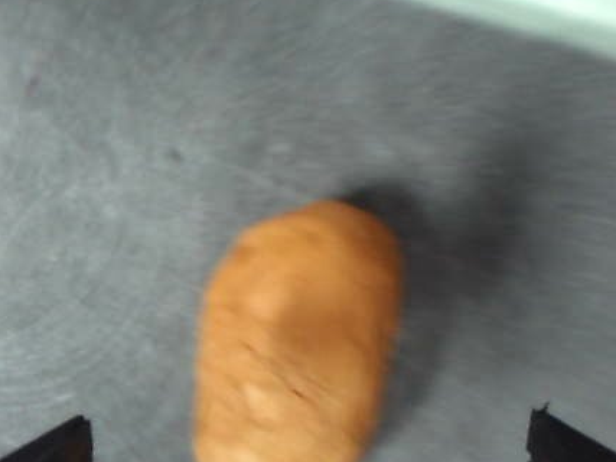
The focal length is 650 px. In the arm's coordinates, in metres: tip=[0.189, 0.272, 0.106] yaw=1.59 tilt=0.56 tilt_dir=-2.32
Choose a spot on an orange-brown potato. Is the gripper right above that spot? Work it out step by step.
Orange-brown potato: at (293, 357)
Going straight down, the gripper lands at: (385, 397)
Gap right in the picture ≈ -0.020 m
Gap up in the picture ≈ 0.009 m
Picture right, in the arm's axes = (cos(yaw), sin(yaw)) = (cos(1.59), sin(1.59)) = (-0.019, 1.000)
Picture up, in the arm's axes = (-sin(yaw), cos(yaw)) = (-1.000, -0.019)
Move = gap right · picture right + gap up · picture up = -0.020 · (-0.019, 1.000) + 0.009 · (-1.000, -0.019) = (-0.009, -0.020) m
Goal = tip + move = (0.189, 0.272) + (-0.009, -0.020) = (0.180, 0.252) m
Length of the move = √((-0.009)² + (-0.020)²) = 0.022 m
Lined up (within 0.02 m)? 0.022 ≥ 0.02, so no
